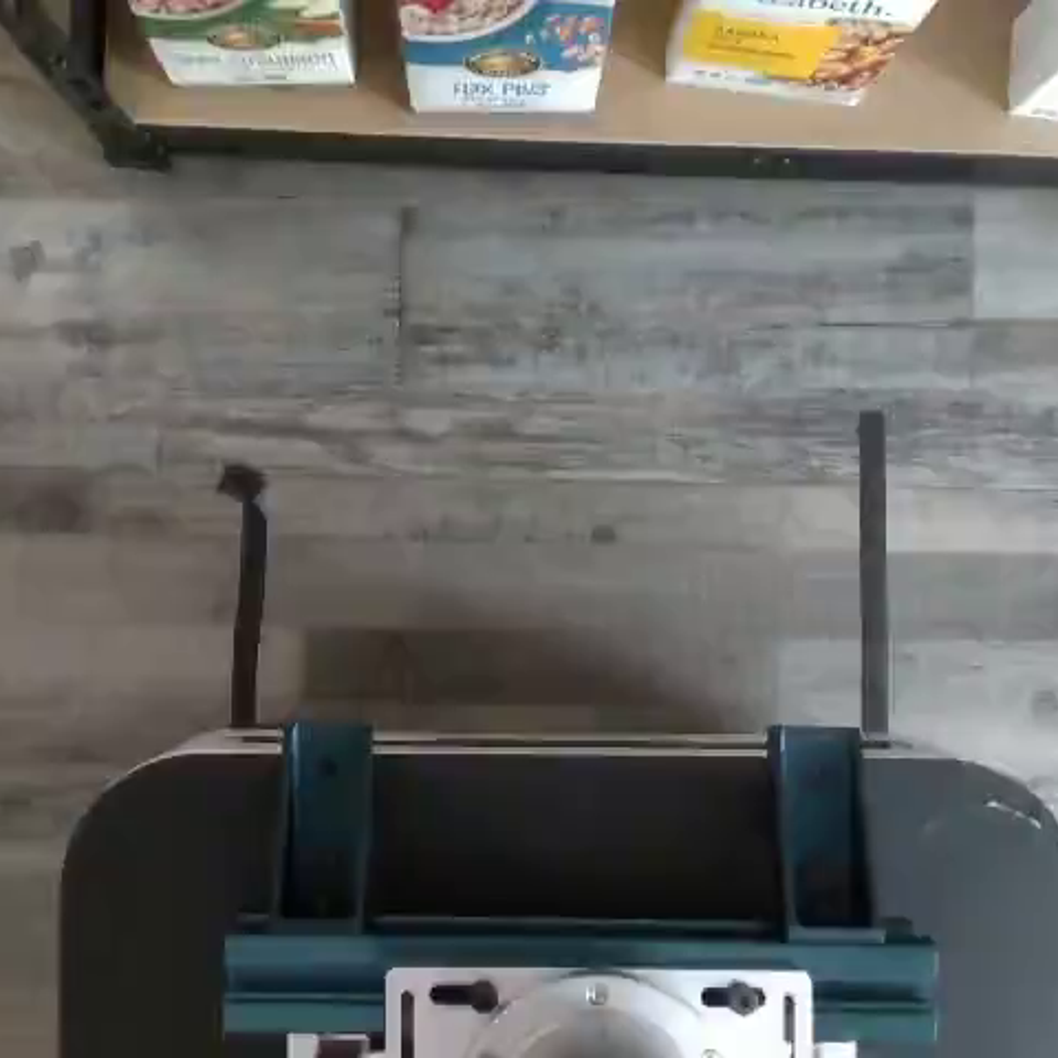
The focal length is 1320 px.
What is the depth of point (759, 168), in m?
0.954
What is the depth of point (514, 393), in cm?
98.7
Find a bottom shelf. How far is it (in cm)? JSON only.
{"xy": [629, 124], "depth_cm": 91.4}
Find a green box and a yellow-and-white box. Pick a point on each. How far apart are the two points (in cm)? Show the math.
Green box: pixel (245, 42), depth ≈ 83.9 cm
Yellow-and-white box: pixel (796, 51), depth ≈ 83.4 cm
Difference across the image ≈ 34.4 cm
Depth difference = 83.9 - 83.4 = 0.5 cm
Distance = √(difference across the image² + depth difference²) = √(34.4² + 0.5²) = 34.4 cm
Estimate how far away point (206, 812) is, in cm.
66.9
